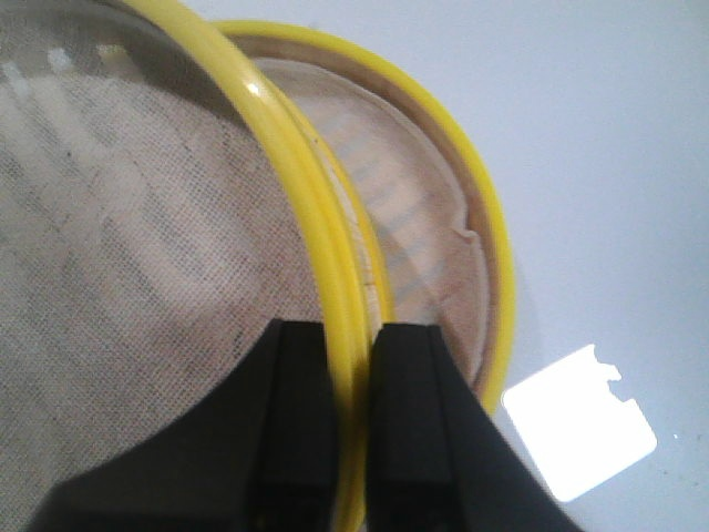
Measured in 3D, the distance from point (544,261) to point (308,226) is 19.9 cm.
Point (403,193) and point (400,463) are 16.9 cm apart.
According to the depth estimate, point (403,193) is 23.5 cm from the camera.
